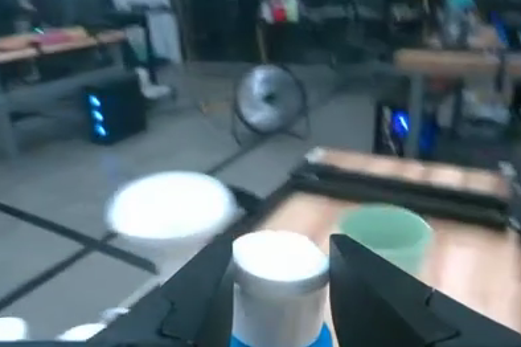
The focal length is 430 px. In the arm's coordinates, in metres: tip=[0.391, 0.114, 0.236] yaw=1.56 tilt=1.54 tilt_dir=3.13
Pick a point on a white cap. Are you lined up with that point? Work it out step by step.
White cap: pixel (279, 314)
Where the gripper would land, going straight down: (286, 253)
Offset right in the picture ~ -0.003 m
Offset up in the picture ~ -0.013 m
Picture right, in the arm's axes = (cos(yaw), sin(yaw)) = (cos(1.56), sin(1.56)) = (0.011, 1.000)
Picture up, in the arm's axes = (-sin(yaw), cos(yaw)) = (-1.000, 0.011)
Move = offset right * picture right + offset up * picture up = -0.003 * (0.011, 1.000) + (-0.013) * (-1.000, 0.011) = (0.013, -0.003) m
New position = tip + move = (0.391, 0.114) + (0.013, -0.003) = (0.404, 0.111) m
Distance to move = sqrt(0.013**2 + (-0.003)**2) = 0.013 m
Lined up (within 0.02 m)? 0.013 < 0.02, so yes
